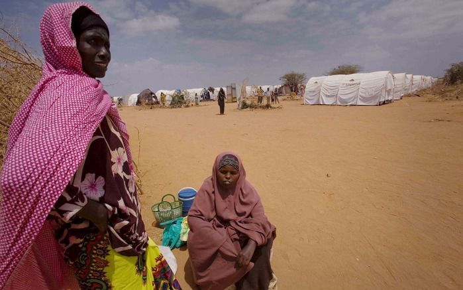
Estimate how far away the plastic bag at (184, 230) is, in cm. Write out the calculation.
Edges: (186, 216), (183, 242)
Actual size ≈ 31.6 cm
Size in the image = √((186 - 183)² + (242 - 216)²) = 26 px
Focal length ≈ 240 px
Depth = focal length × actual size / size in the image = 240 × 31.6 / 26 = 291.7 cm
